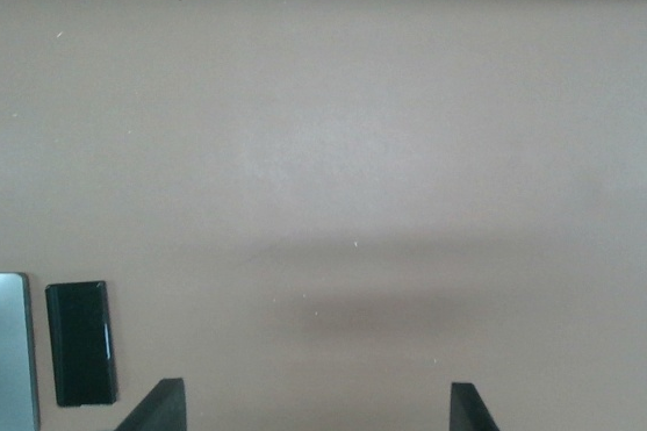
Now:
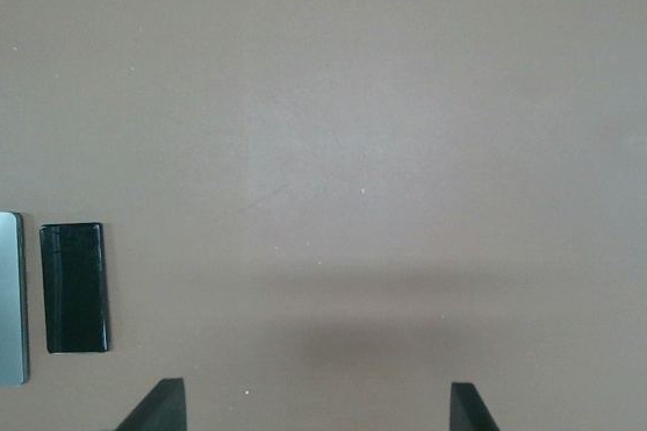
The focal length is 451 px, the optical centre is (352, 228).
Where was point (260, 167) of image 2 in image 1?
[256, 223]
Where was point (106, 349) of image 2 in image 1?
[114, 399]
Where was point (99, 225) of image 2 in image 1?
[102, 283]
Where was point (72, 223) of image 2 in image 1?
[76, 282]
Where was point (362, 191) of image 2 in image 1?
[355, 243]
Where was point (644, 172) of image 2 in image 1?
[622, 218]
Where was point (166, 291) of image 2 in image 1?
[169, 342]
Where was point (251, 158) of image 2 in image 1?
[247, 215]
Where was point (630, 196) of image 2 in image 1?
[609, 241]
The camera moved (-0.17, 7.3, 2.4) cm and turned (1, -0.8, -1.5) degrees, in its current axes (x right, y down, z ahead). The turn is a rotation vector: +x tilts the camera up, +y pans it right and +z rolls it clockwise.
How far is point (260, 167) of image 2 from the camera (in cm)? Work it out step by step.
In image 1: (256, 223)
Lens distortion: small
Corrected for the turn = (256, 223) rotated by (-1, 0.8, 1.5) degrees = (263, 228)
Parallax in y = 228 − 167 = 61 px
Pixels from centre = 228 − 228 = 0 px
Depth = (focal length × move down − pixels from centre × move ahead) ÷ parallax = (451 × 7.3 − 0 × 2.4) ÷ 61 = (3292.3 − 0) ÷ 61 = 3292.3 ÷ 61 = 54.0 cm
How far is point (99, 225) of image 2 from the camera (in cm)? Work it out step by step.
In image 1: (102, 283)
Lens distortion: small
Corrected for the turn = (102, 283) rotated by (-1, 0.8, 1.5) degrees = (108, 284)
Parallax in y = 284 − 225 = 59 px
Pixels from centre = 284 − 228 = 56 px
Depth = (focal length × move down − pixels from centre × move ahead) ÷ parallax = (451 × 7.3 − 56 × 2.4) ÷ 59 = (3292.3 − 134.4) ÷ 59 = 3157.9 ÷ 59 = 53.5 cm
